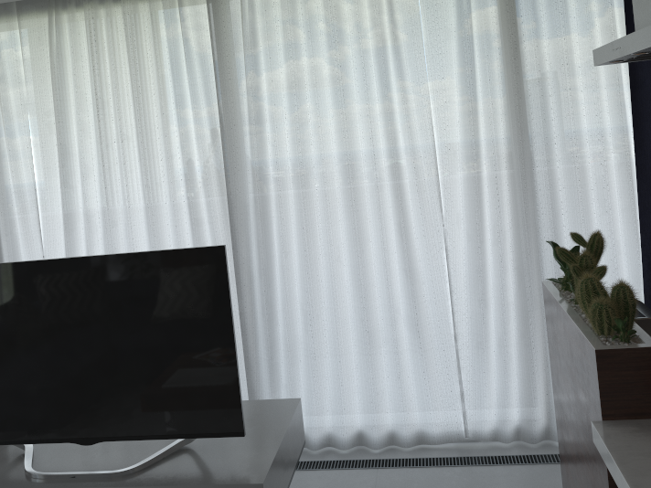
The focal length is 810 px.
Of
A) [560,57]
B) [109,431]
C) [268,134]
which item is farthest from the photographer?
[268,134]

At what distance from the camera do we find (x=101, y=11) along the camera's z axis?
14.0 ft

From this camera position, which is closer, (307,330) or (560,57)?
(560,57)

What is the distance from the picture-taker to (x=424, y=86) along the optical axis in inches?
160

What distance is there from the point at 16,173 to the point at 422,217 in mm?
2255

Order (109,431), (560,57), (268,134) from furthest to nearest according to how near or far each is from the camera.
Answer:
(268,134)
(560,57)
(109,431)

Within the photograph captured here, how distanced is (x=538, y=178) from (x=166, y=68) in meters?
2.02

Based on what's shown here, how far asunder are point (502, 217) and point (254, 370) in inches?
60.1

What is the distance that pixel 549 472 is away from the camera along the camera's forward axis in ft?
13.0

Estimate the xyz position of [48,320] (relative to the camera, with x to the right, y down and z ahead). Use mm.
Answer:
(-1055, 291, 3058)

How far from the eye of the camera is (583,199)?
13.2 ft

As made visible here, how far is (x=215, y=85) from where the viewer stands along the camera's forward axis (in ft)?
13.8

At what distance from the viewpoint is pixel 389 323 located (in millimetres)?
4258

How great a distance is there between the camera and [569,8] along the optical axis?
3968 millimetres

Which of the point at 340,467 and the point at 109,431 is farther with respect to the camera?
the point at 340,467

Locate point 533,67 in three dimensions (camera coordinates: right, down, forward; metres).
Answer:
(1.03, -0.87, 3.99)

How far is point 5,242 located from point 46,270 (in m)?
1.58

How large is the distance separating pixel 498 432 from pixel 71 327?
229 centimetres

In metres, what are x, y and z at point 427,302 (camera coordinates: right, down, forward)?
(0.52, 0.30, 4.25)

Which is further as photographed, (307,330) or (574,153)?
(307,330)

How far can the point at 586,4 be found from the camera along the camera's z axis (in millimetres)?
3904

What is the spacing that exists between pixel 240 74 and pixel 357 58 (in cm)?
63

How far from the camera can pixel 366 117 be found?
13.5 feet
